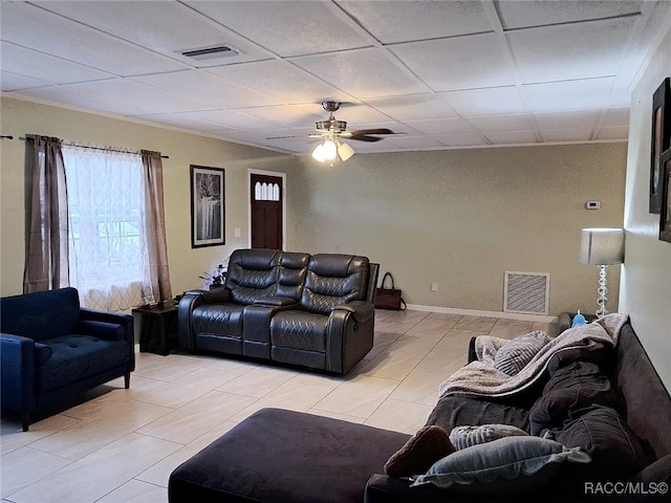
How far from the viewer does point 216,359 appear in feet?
16.3

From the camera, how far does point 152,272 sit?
17.0ft

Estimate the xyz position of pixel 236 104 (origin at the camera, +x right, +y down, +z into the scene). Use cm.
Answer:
(-85, -127, 418)

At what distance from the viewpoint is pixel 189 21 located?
7.57ft

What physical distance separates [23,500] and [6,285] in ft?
6.76

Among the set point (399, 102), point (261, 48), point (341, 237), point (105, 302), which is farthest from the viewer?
point (341, 237)

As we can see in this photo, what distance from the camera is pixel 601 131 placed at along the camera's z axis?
219 inches

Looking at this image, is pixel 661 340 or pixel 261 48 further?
pixel 261 48

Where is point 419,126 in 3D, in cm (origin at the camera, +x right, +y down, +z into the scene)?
(91, -135, 524)

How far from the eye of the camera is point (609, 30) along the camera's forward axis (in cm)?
241

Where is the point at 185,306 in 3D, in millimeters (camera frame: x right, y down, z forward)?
(-1556, 569, 5027)

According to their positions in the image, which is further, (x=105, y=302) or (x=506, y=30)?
(x=105, y=302)

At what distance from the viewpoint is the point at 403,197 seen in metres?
7.43

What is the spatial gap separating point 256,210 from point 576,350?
17.5 feet

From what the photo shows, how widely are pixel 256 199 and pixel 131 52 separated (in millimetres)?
4422

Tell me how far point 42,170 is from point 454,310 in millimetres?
5479

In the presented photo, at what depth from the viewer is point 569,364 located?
2582mm

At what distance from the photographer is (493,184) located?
6848 millimetres

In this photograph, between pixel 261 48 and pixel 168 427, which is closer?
pixel 261 48

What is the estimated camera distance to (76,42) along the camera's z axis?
8.64ft

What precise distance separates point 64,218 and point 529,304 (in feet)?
18.9

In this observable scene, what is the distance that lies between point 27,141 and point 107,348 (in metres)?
1.84

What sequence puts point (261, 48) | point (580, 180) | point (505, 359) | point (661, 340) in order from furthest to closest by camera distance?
point (580, 180)
point (505, 359)
point (261, 48)
point (661, 340)
